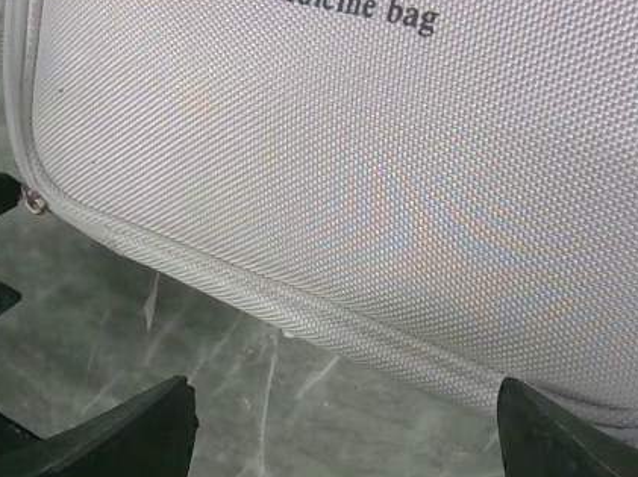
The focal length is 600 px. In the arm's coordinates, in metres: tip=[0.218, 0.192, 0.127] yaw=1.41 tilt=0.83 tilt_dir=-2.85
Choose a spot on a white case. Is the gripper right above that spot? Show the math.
White case: pixel (552, 173)
Going straight down, the gripper lands at: (388, 369)
Gap right in the image ≈ 0.045 m
Gap up in the image ≈ 0.053 m
Image right, in the arm's axes = (cos(yaw), sin(yaw)) = (cos(1.41), sin(1.41)) = (0.160, 0.987)
Image up, in the arm's axes = (-sin(yaw), cos(yaw)) = (-0.987, 0.160)
Move = gap right * image right + gap up * image up = 0.045 * (0.160, 0.987) + 0.053 * (-0.987, 0.160) = (-0.045, 0.053) m
Target = tip + move = (0.218, 0.192) + (-0.045, 0.053) = (0.173, 0.245) m
Distance to move = sqrt((-0.045)^2 + 0.053^2) = 0.070 m
Lined up (within 0.02 m)? 0.070 >= 0.02, so no
